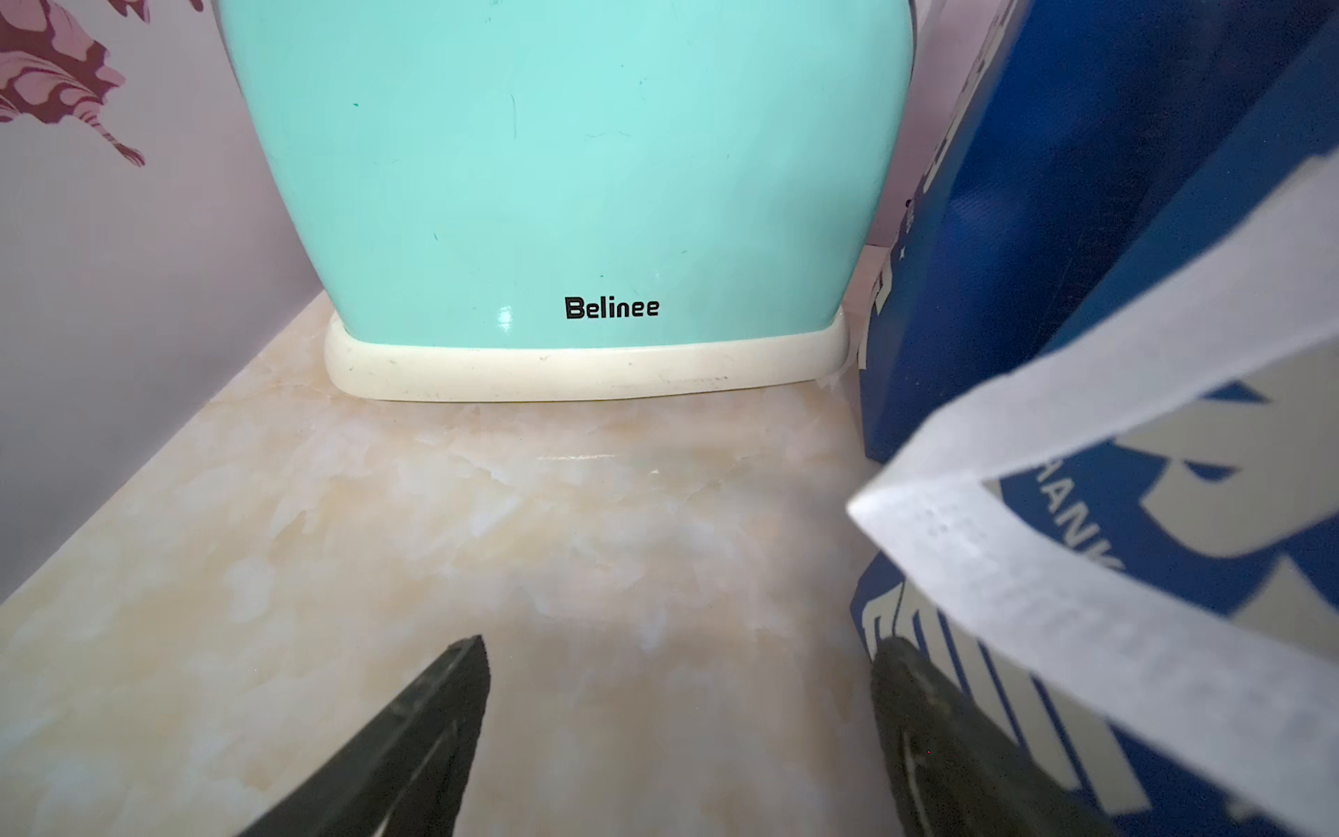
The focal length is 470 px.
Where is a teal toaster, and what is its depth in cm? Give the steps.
Position in the image: (579, 187)
Opposite edges: (284, 200), (876, 200)
Apparent size = 876 - 284 = 592 px
Physical size: about 22.8 cm
Depth = focal length * physical size / apparent size = 470 * 22.8 / 592 = 18.1 cm
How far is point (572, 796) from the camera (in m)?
0.143
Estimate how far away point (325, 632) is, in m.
0.166
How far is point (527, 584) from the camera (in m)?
0.183
